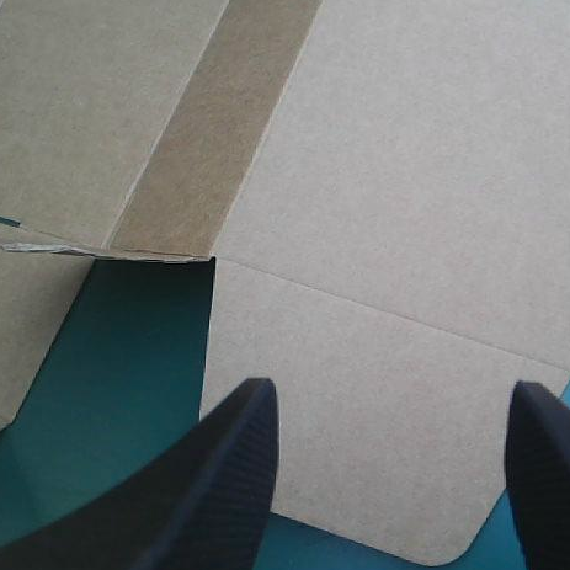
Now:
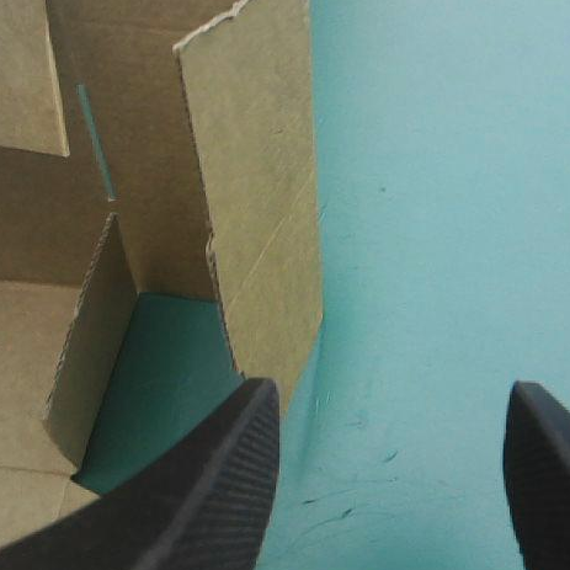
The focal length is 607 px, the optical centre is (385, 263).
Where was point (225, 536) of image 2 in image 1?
on the gripper
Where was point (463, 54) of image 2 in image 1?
out of view
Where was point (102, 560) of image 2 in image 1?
on the gripper
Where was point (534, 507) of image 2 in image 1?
on the gripper
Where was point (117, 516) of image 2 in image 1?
on the gripper
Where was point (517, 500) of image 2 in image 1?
on the gripper
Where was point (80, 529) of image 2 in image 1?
on the gripper
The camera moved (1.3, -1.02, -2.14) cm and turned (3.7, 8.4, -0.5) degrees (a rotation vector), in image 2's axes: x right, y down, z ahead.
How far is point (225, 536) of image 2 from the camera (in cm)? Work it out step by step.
Same point in image 1: it moves with the camera, so can't triangulate
Estimated depth ≈ 8.8 cm
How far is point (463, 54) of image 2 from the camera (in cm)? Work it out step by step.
Same point in image 1: out of view, so can't triangulate
Estimated depth ≈ 41.5 cm
